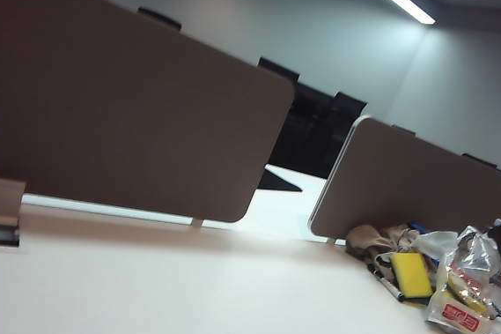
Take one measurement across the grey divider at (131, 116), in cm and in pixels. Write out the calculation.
Real span ≈ 32.4 cm
Edge pixels: (118, 206), (146, 17)
Span in the image = sqrt((146 - 118)^2 + (206 - 17)^2) = 191 px
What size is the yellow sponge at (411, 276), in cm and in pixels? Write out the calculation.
Real span ≈ 10.4 cm
Edge pixels: (405, 253), (417, 297)
Span in the image = sqrt((417 - 405)^2 + (297 - 253)^2) = 46 px
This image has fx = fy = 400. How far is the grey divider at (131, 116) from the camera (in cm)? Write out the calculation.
Distance from the camera = focal length * real span / span in the image = 400 * 32.4 / 191 = 67.9 cm
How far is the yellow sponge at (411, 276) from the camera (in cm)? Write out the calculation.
Distance from the camera = focal length * real span / span in the image = 400 * 10.4 / 46 = 90.4 cm
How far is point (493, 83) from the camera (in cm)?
395.2
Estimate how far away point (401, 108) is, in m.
5.026
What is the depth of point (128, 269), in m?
0.607
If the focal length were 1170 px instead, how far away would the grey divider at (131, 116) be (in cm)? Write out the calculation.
Distance from the camera = focal length * real span / span in the image = 1170 * 32.4 / 191 = 198.5 cm
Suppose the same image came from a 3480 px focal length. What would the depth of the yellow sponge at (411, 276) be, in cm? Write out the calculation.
Distance from the camera = focal length * real span / span in the image = 3480 * 10.4 / 46 = 786.8 cm
